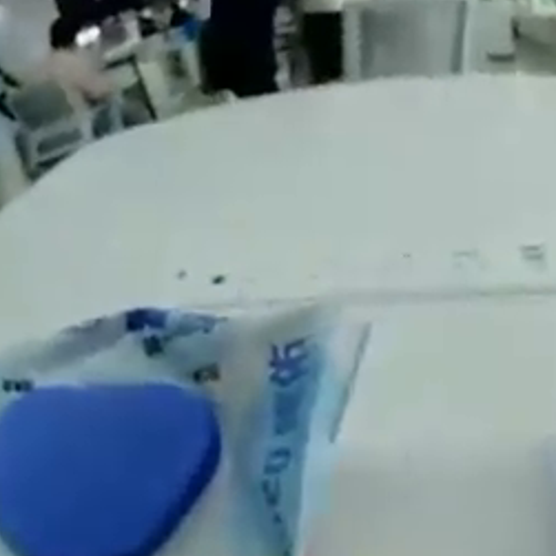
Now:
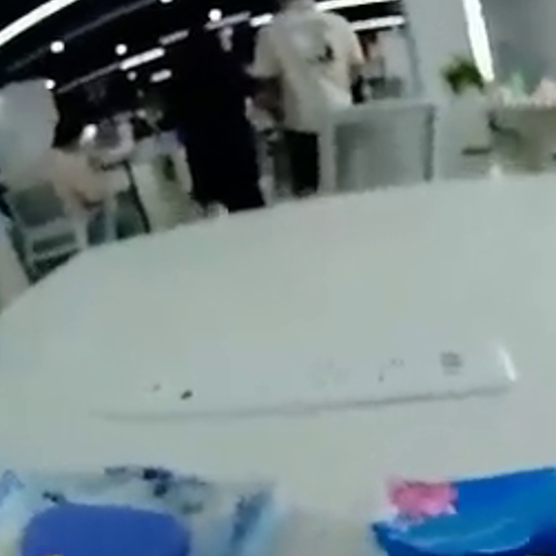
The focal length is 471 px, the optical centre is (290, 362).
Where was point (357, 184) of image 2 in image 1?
[383, 74]
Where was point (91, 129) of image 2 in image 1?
[95, 30]
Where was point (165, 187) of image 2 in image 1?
[173, 83]
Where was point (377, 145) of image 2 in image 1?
[405, 34]
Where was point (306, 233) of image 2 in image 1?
[339, 115]
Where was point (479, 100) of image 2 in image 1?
[507, 6]
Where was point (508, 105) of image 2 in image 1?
[537, 13]
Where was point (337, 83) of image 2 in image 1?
out of view
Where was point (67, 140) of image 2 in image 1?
[70, 41]
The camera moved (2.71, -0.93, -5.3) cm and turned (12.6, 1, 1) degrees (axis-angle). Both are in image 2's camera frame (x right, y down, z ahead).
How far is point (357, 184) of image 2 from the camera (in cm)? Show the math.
Same point in image 1: (383, 74)
Lens distortion: too large to triangulate
Depth by eye ≈ 136.7 cm
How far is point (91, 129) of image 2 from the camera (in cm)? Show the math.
Same point in image 1: (95, 30)
Lens distortion: too large to triangulate
Depth by eye ≈ 285.8 cm
